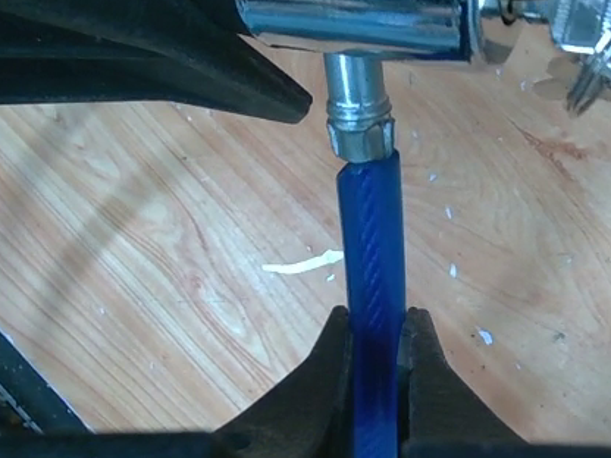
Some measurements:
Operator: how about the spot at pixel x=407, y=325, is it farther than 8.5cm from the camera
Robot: Yes
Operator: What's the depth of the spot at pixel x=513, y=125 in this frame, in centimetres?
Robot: Approximately 21.8cm
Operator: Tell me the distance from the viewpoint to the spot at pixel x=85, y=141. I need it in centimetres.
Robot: Approximately 27.0cm
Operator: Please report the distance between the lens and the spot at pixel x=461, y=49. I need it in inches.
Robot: Approximately 3.4in
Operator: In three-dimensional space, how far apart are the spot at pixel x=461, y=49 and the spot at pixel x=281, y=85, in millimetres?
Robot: Approximately 50mm
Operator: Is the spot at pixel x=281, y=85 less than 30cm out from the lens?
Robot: Yes
